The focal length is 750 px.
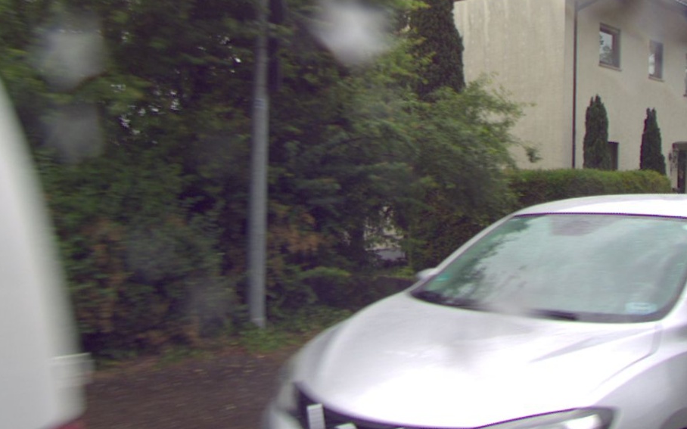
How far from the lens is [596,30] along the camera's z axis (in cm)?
1854

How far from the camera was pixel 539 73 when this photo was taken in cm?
1794

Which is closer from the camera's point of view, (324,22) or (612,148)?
(324,22)

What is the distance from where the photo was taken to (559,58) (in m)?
17.5

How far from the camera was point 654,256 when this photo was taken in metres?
5.46

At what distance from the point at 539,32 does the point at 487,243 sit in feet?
48.3

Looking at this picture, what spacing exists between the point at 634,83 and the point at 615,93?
1.16m

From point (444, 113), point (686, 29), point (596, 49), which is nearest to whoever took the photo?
point (444, 113)

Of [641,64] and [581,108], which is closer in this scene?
[581,108]

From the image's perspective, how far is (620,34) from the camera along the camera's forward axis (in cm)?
1970

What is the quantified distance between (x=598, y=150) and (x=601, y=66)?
2843mm

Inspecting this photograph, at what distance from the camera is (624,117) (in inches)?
777

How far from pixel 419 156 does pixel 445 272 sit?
5080mm

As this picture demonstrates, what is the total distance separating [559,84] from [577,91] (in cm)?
56

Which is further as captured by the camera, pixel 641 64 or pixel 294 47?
pixel 641 64

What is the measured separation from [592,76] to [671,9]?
522 centimetres

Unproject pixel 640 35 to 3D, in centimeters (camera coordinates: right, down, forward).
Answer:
(794, -461, 2026)

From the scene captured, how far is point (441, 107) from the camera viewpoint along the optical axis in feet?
30.2

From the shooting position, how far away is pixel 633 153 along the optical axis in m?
20.2

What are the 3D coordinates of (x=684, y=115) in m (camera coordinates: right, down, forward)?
(10.10, -2.83, 22.52)

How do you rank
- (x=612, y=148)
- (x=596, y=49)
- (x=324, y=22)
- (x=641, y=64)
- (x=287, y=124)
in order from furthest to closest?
(x=641, y=64) → (x=596, y=49) → (x=612, y=148) → (x=287, y=124) → (x=324, y=22)

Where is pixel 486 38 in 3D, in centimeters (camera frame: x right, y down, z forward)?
(360, -426, 1894)

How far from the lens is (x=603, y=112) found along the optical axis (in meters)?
17.1
